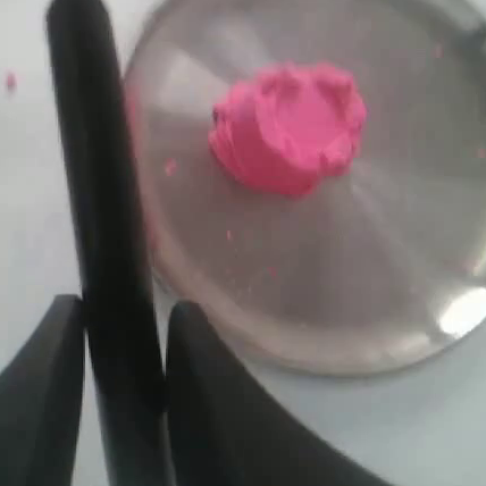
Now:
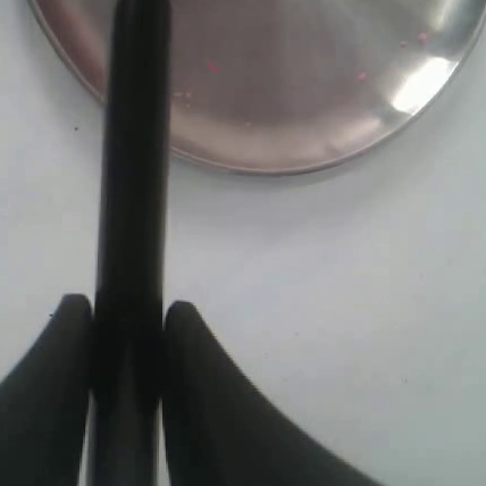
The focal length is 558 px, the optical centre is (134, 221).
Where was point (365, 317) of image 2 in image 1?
out of view
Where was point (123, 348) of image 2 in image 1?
moved
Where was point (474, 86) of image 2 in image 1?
out of view
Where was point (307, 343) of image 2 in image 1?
out of view
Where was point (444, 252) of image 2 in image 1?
out of view
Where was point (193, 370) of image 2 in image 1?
on the gripper
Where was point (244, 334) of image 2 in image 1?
out of view
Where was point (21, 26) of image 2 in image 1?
hidden
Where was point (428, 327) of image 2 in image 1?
out of view
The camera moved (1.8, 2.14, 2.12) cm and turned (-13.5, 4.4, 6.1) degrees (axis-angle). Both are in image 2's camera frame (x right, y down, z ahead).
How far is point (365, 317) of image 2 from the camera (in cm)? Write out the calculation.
In image 1: out of view, so can't triangulate
Estimated depth ≈ 31.9 cm
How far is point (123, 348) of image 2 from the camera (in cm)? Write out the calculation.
In image 1: it moved, so can't triangulate
Estimated depth ≈ 11.1 cm
